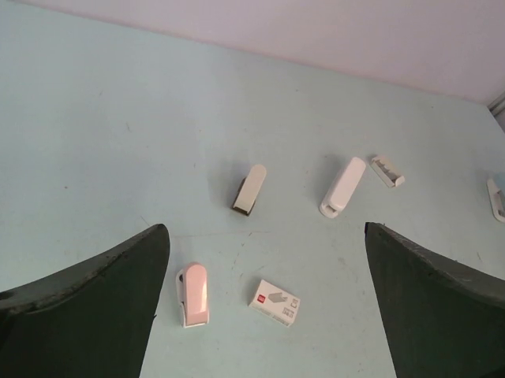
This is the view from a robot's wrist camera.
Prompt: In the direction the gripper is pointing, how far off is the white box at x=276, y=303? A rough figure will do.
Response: About 0.07 m

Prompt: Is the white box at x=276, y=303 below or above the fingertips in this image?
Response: Below

